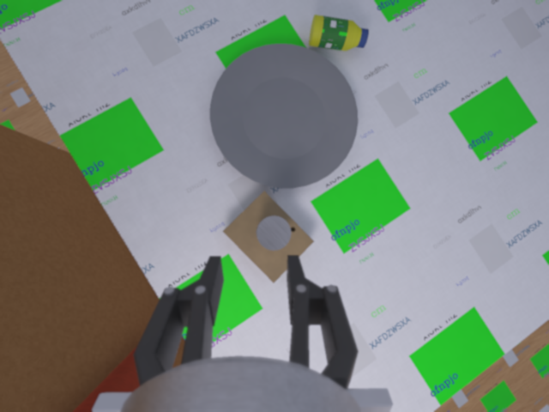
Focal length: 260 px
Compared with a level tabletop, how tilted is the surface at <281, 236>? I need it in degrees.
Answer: 0
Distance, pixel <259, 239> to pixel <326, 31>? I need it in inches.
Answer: 14.9
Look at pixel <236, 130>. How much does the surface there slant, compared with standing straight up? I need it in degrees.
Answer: 74
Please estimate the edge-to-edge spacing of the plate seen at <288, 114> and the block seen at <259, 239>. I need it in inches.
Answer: 0.4
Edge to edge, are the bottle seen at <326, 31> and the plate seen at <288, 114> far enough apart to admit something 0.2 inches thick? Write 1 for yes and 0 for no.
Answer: 1
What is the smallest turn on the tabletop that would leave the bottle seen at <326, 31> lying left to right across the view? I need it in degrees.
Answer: 5
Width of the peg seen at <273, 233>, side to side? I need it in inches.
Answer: 1.9
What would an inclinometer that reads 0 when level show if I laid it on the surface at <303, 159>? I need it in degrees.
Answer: 16
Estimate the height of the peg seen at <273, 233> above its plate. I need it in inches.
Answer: 2.7
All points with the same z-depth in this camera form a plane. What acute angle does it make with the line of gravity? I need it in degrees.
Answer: 83
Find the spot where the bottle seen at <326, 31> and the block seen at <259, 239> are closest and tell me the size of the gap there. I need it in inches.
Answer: 11.1
